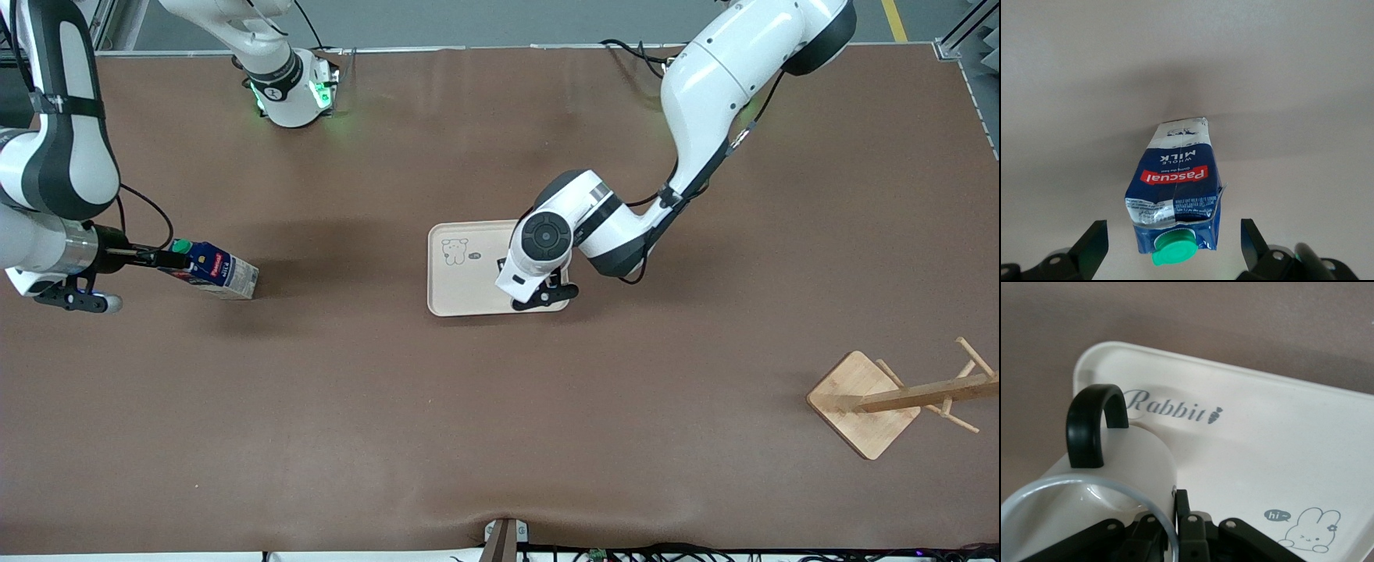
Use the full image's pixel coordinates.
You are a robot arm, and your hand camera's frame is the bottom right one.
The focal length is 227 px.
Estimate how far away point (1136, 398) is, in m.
0.180
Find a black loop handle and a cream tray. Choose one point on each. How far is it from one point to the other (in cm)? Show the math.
Black loop handle: pixel (1095, 422), depth ≈ 10.6 cm
Cream tray: pixel (1263, 446), depth ≈ 19.6 cm
Offset across the image ≈ 11.0 cm
Depth offset = 19.6 − 10.6 = 9.0 cm
Total distance = √(offset across the image² + depth offset²) = √(11.0² + 9.0²) = 14.2 cm
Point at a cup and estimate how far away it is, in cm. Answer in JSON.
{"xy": [1130, 457], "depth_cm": 13.7}
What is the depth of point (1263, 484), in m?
0.212
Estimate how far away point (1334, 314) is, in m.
0.155
